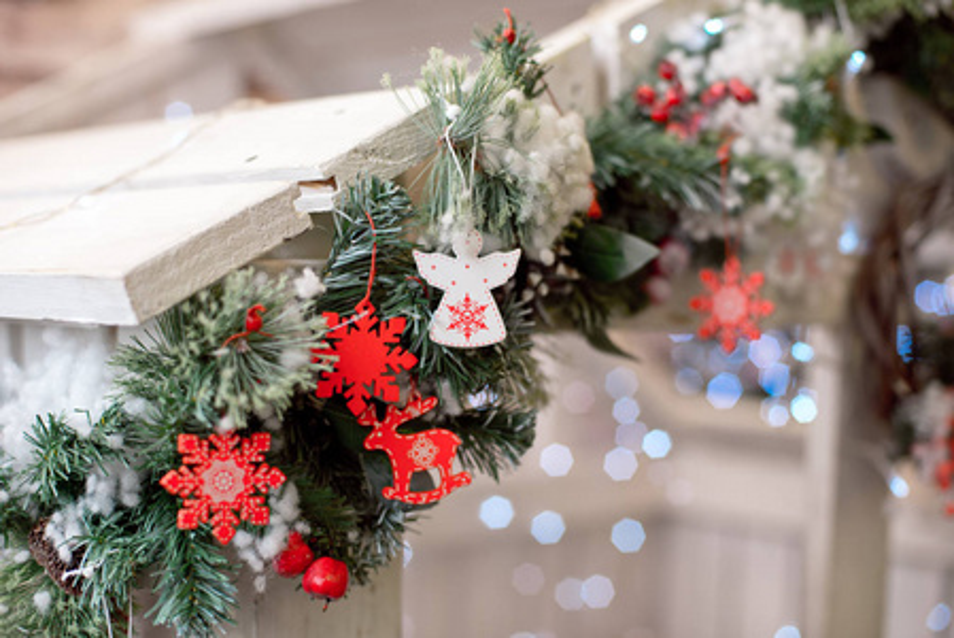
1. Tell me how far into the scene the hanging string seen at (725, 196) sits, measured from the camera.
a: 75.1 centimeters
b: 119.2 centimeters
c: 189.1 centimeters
a
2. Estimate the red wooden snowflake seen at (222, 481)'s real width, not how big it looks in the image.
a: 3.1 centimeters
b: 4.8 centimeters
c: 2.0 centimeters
b
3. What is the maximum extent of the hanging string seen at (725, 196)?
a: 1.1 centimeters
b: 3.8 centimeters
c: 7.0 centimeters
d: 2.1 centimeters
c
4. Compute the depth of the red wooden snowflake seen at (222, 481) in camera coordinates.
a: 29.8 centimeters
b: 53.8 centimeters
b
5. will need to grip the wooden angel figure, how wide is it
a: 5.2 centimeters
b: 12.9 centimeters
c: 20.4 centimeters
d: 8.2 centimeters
a
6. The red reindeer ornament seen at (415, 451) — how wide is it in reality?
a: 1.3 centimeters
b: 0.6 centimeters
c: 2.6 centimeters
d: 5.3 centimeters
d
